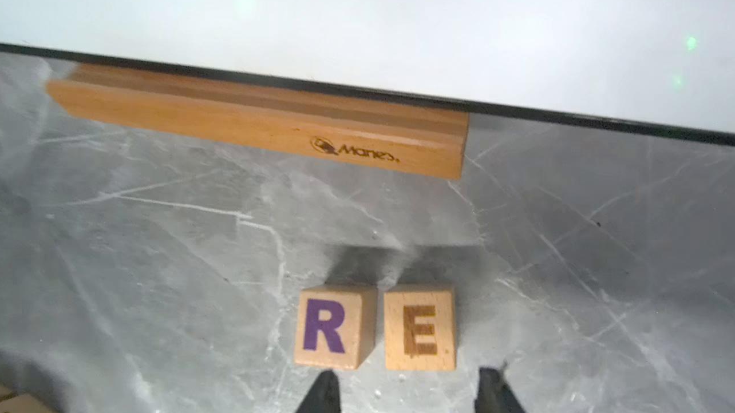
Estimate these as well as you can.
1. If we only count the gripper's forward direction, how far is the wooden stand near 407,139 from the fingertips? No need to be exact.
0.07 metres
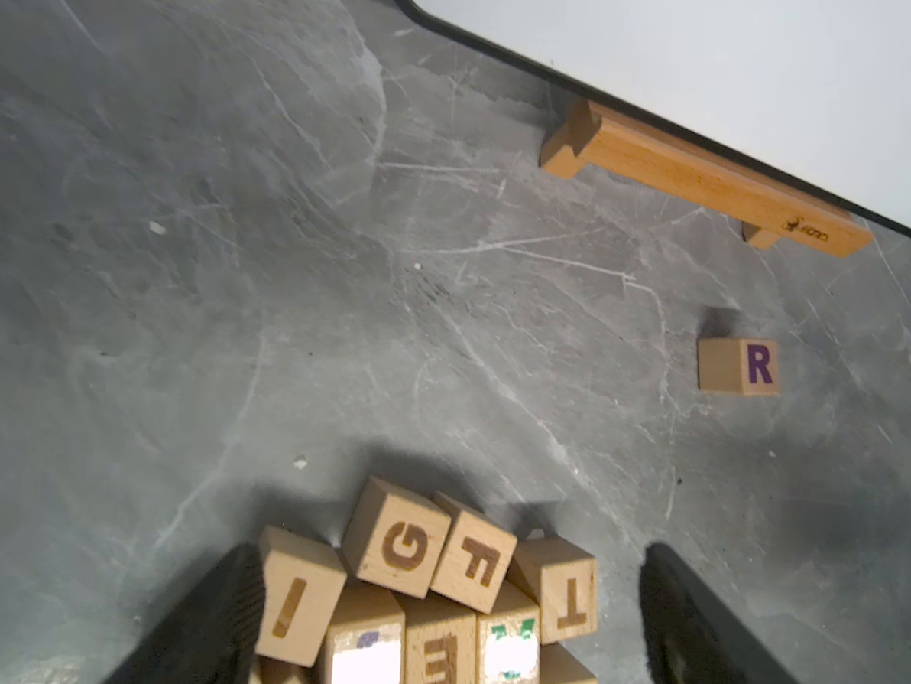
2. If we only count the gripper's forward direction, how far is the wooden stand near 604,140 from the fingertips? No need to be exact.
0.16 metres
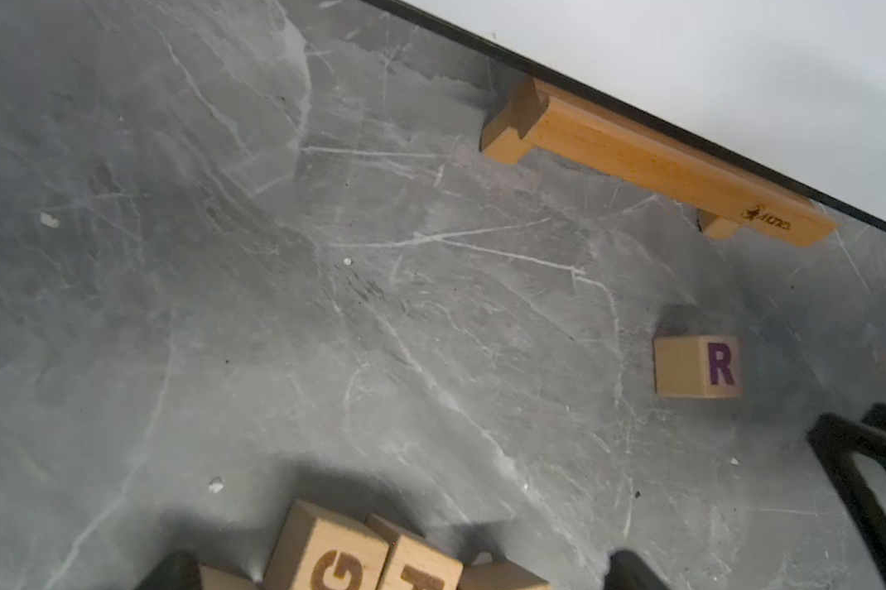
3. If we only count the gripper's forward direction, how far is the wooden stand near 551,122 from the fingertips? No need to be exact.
0.16 metres
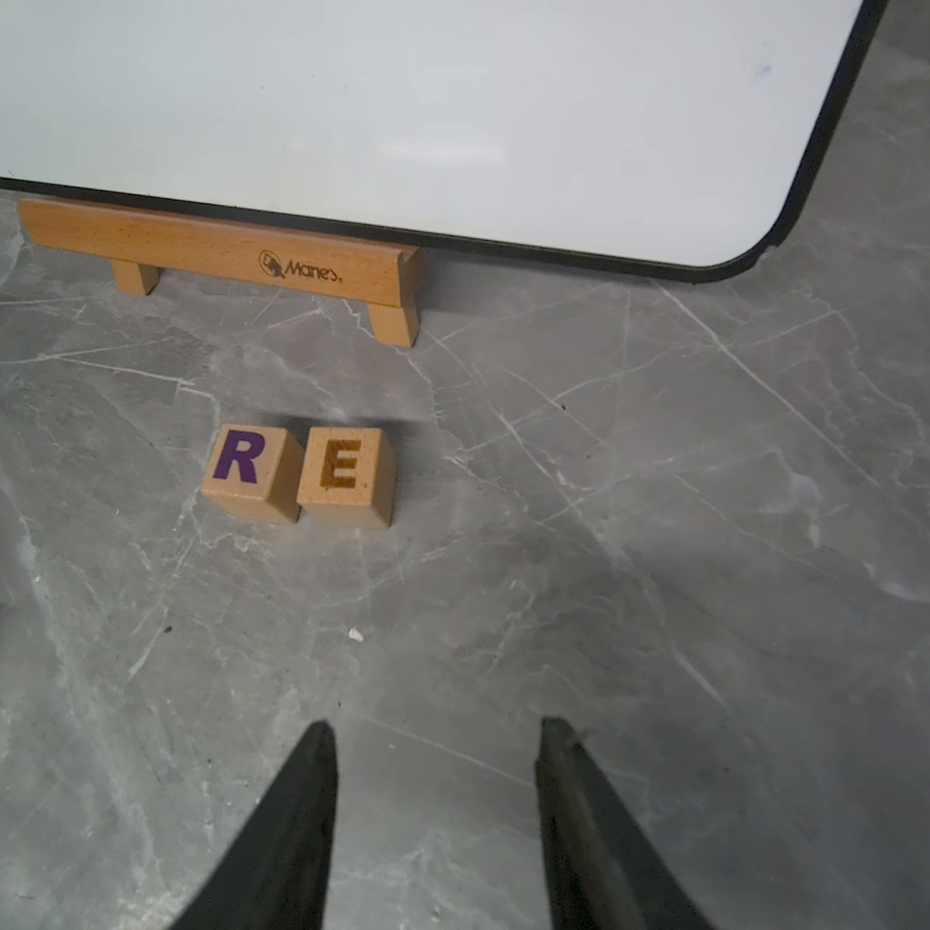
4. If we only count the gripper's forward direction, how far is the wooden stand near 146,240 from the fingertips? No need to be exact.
0.17 metres
